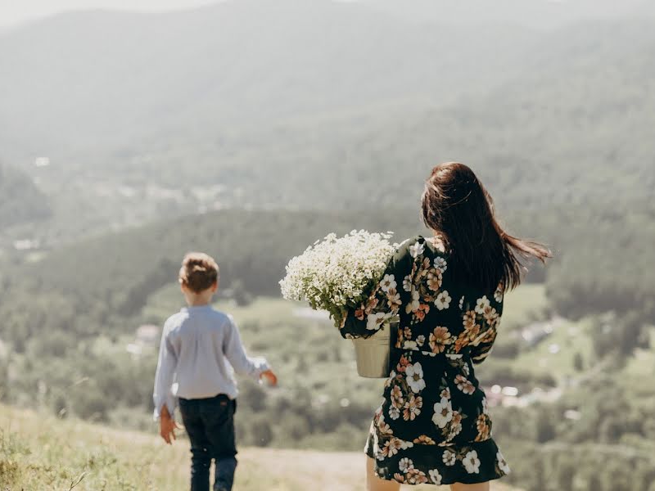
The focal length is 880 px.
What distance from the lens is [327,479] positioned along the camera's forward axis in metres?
10.2

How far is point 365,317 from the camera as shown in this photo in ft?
14.2

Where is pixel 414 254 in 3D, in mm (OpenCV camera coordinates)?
(425, 42, 4282)

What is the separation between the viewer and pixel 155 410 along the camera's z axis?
560 cm

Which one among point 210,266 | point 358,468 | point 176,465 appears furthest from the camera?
point 358,468

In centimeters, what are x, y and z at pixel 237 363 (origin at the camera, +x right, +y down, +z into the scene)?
(-58, 76, 563)

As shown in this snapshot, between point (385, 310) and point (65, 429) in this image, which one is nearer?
point (385, 310)

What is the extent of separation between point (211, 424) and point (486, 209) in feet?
8.10

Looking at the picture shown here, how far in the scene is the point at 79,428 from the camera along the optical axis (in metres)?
9.79

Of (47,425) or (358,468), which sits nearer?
(47,425)

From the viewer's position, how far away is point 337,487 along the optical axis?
9.74m

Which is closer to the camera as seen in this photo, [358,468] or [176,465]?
[176,465]

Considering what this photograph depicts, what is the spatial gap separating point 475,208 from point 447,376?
85 cm

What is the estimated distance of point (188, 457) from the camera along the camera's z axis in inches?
383

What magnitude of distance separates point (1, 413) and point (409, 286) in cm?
687

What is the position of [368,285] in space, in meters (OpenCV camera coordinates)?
(0.21, 0.20, 4.38)

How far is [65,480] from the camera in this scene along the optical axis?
17.4 feet

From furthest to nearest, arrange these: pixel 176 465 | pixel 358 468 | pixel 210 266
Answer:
pixel 358 468 > pixel 176 465 > pixel 210 266

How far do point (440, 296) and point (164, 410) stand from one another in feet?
7.15

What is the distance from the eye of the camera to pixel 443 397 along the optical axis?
4356 mm

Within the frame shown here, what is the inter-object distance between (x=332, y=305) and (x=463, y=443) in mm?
949

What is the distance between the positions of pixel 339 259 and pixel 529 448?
2989 inches

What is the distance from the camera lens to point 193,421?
5.75 m
